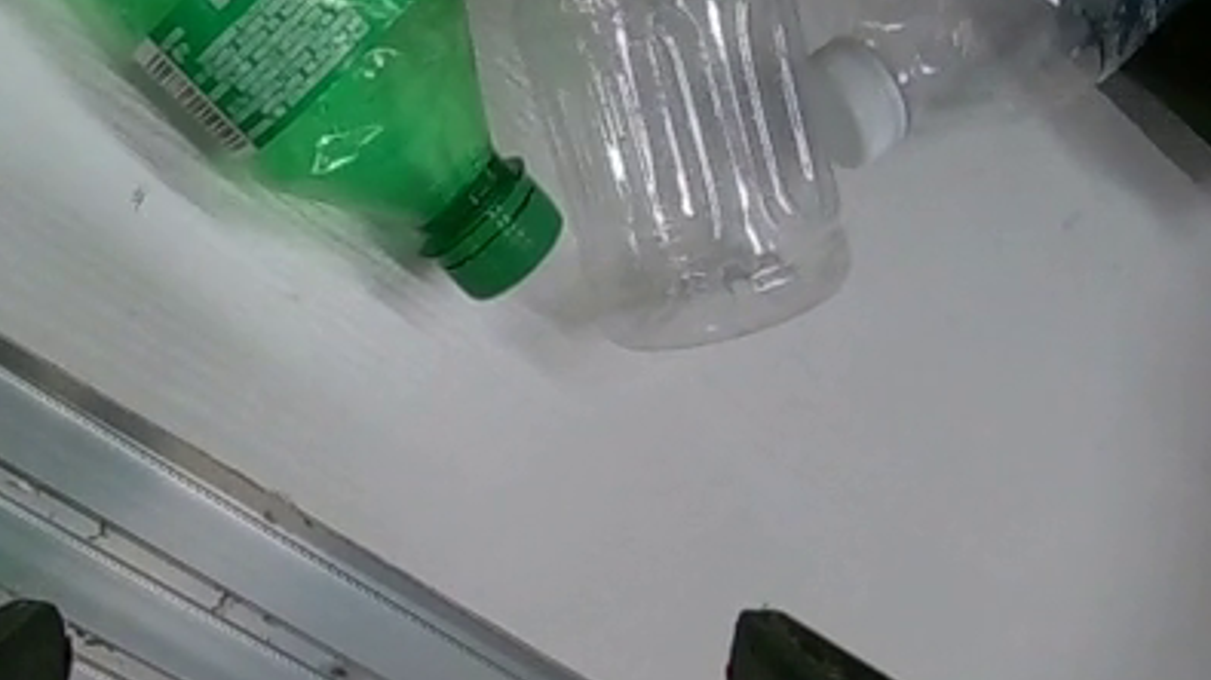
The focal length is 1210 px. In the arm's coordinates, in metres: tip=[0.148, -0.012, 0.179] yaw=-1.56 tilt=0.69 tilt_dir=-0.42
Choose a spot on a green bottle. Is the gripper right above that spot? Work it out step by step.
Green bottle: pixel (289, 19)
Going straight down, the gripper lands at: (195, 393)
Error right in the picture ≈ 0.015 m
Error up in the picture ≈ 0.085 m
Picture right, in the arm's axes = (cos(yaw), sin(yaw)) = (cos(-1.56), sin(-1.56)) = (0.011, -1.000)
Picture up, in the arm's axes = (-sin(yaw), cos(yaw)) = (1.000, 0.011)
Move = error right · picture right + error up · picture up = 0.015 · (0.011, -1.000) + 0.085 · (1.000, 0.011) = (0.085, -0.014) m
Goal = tip + move = (0.148, -0.012) + (0.085, -0.014) = (0.233, -0.026) m
Length of the move = √(0.085² + (-0.014)²) = 0.086 m
Lined up (within 0.02 m)? 0.086 ≥ 0.02, so no
